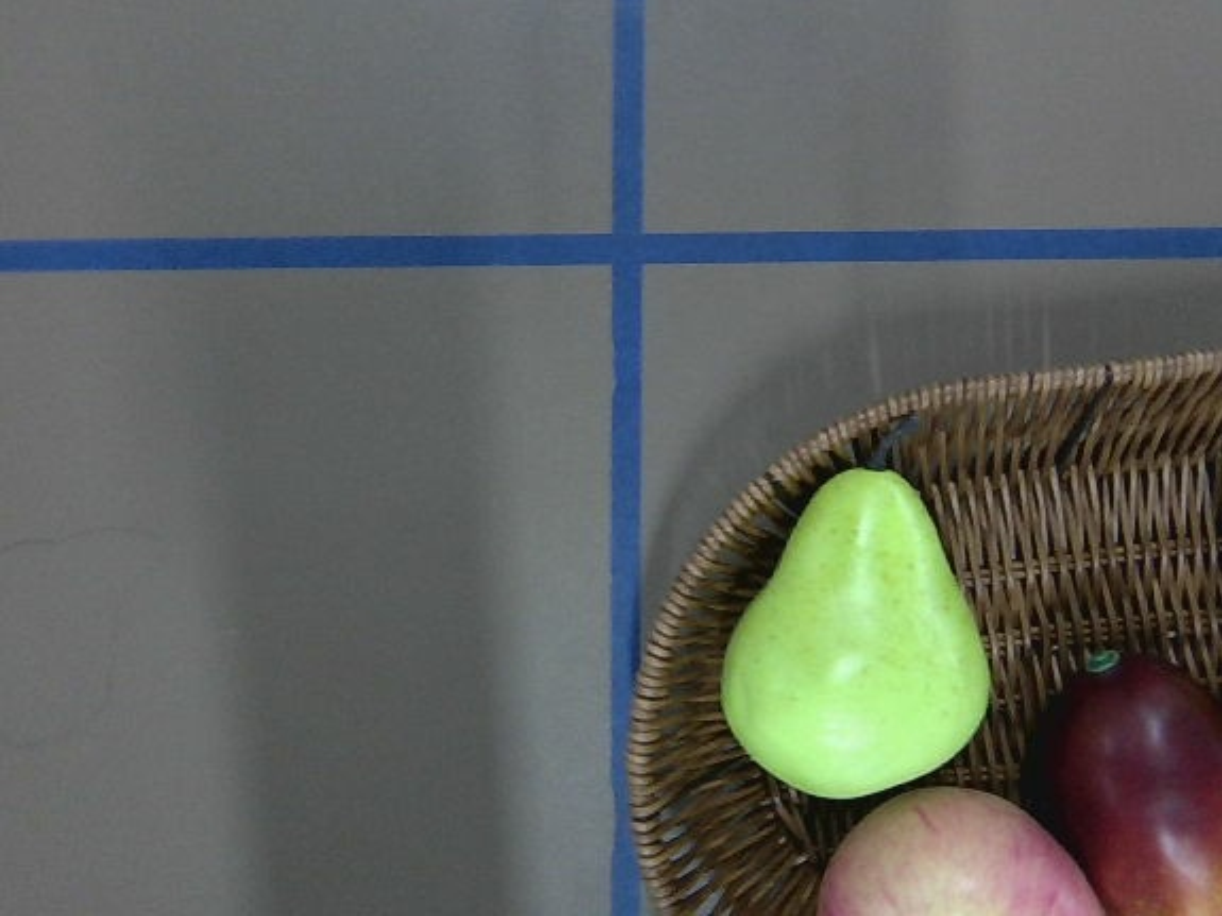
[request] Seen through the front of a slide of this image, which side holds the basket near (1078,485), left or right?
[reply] Right.
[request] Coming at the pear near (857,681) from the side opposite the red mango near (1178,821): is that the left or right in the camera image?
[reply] Left.
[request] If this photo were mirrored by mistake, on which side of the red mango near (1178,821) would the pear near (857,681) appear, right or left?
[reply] Right.
